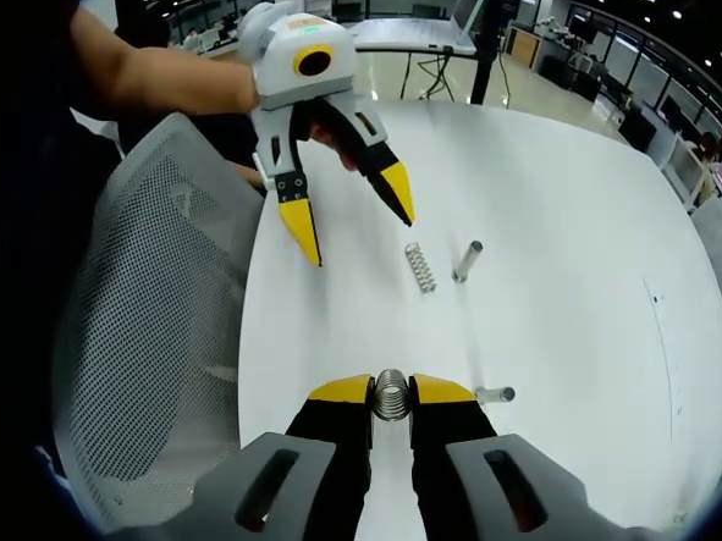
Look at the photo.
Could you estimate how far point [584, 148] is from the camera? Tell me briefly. The camera is 37.7 cm from point [584, 148].
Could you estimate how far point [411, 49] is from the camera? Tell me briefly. The camera is 28.8 cm from point [411, 49].
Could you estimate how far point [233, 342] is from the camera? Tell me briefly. The camera is 27.3 cm from point [233, 342].
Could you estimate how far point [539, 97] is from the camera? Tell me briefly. The camera is 209.6 cm from point [539, 97].
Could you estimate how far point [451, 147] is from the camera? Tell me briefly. The camera is 36.0 cm from point [451, 147].
